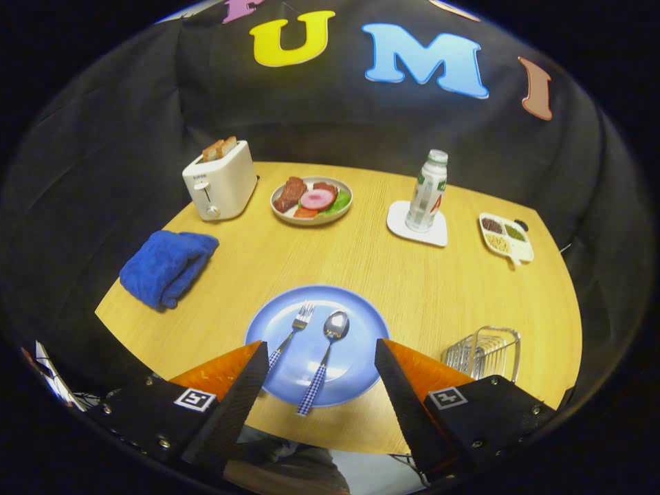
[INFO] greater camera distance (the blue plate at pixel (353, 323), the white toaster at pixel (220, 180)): The white toaster
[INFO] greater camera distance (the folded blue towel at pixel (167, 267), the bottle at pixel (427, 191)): The bottle
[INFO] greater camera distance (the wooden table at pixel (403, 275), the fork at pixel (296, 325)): The wooden table
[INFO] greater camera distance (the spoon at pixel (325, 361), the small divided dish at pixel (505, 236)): The small divided dish
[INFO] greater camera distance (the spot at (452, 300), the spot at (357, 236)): The spot at (357, 236)
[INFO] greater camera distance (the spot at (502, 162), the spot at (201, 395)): The spot at (502, 162)
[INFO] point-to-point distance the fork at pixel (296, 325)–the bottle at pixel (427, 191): 0.362m
